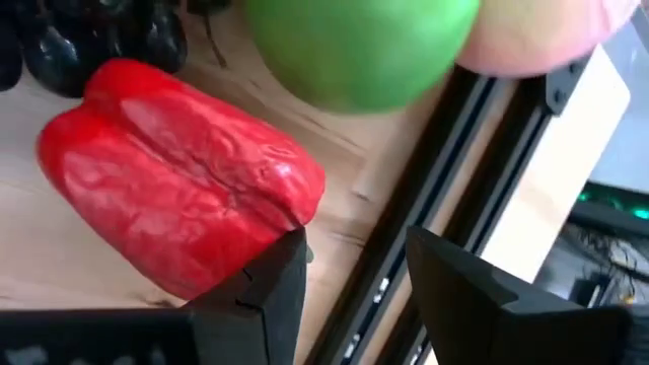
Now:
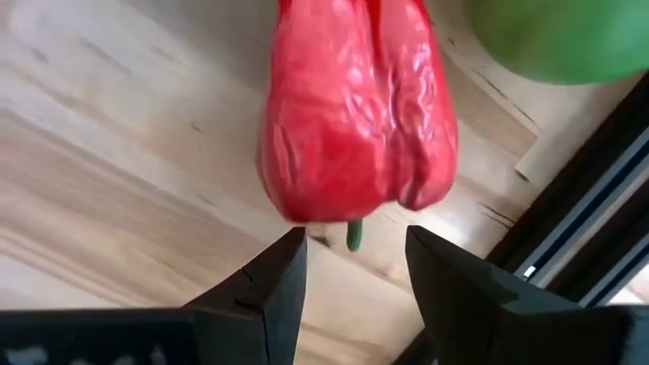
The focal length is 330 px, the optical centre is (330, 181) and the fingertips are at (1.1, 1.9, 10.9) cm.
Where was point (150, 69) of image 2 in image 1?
out of view
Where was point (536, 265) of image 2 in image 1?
[390, 276]
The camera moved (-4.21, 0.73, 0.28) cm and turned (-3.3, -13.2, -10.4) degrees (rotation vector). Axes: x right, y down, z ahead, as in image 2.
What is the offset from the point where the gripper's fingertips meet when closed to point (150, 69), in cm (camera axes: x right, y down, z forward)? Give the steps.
Same point in image 1: out of view, so can't triangulate
Estimated depth ≈ 12.2 cm
Right of the camera = (x - centre x) * depth / focal length = (150 - 330) * 12.2 / 330 = -6.7 cm
Down from the camera = (y - centre y) * depth / focal length = (69 - 181) * 12.2 / 330 = -4.1 cm
From the fingertips = (right, down, depth) - fingertips = (-6.7, -4.1, 12.2) - (1.1, 1.9, 10.9) = (-7.8, -6.0, 1.3) cm
Would the fingertips close on that exact spot? no
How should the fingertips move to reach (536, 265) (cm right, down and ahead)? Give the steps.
Same point in image 1: (390, 276)
Lens distortion: small
Corrected for the turn = (390, 276) rotated by (3.3, 13.2, 10.4) degrees = (453, 278)
Shift in x = 453 - 536 = -83 px
Pixels from centre = 453 - 330 = 123 px
Depth = (focal length * move right - pixels from centre * move ahead) / shift = (330 * (-4.21) - 123 * 0.28) / (-83) = (-1389.3 - 34.44) / (-83) = -1423.74 / (-83) = 17.2 cm
Right of the camera = (x - centre x) * depth / focal length = (536 - 330) * 17.2 / 330 = 10.7 cm
Down from the camera = (y - centre y) * depth / focal length = (265 - 181) * 17.2 / 330 = 4.4 cm
From the fingertips = (right, down, depth) - fingertips = (10.7, 4.4, 17.2) - (1.1, 1.9, 10.9) = (9.6, 2.5, 6.3) cm
Would the fingertips close on that exact spot? no
